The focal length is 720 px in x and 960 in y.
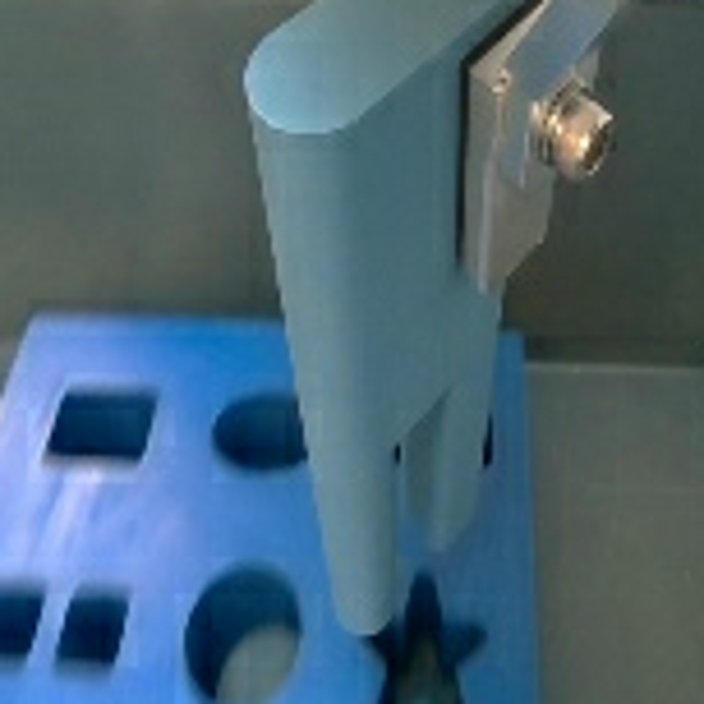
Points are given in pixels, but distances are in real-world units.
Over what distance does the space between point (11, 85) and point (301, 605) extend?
0.22 meters

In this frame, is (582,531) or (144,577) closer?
(144,577)

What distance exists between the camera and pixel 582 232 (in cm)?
33.6

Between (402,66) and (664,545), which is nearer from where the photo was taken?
(402,66)

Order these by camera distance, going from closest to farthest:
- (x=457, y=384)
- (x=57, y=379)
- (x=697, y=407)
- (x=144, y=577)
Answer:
(x=457, y=384) → (x=144, y=577) → (x=57, y=379) → (x=697, y=407)

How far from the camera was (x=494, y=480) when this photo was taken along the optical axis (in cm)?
28.7

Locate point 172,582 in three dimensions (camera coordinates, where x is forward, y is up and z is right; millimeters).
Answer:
(279, -65, -67)

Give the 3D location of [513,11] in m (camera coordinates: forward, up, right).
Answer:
(0.119, 0.043, 0.027)

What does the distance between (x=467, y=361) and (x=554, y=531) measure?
0.18 meters

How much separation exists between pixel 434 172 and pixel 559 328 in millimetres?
253

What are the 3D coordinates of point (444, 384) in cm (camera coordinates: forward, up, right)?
(17.4, -0.6, 2.3)

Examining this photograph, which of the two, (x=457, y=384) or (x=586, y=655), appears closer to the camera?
(x=457, y=384)

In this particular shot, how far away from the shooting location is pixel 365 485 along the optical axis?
17.1cm

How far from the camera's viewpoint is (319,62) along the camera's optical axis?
115 mm

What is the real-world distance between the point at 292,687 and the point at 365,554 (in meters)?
0.08

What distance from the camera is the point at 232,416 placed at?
0.32 m

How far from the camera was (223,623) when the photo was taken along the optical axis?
295 mm

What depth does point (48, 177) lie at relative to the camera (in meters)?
0.36

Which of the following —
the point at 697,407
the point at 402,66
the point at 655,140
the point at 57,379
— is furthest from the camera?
the point at 697,407

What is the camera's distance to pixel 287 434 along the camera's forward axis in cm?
33.3

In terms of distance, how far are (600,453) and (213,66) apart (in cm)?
22.7

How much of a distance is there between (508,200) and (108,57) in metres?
0.25

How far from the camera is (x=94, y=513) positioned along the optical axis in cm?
29.6
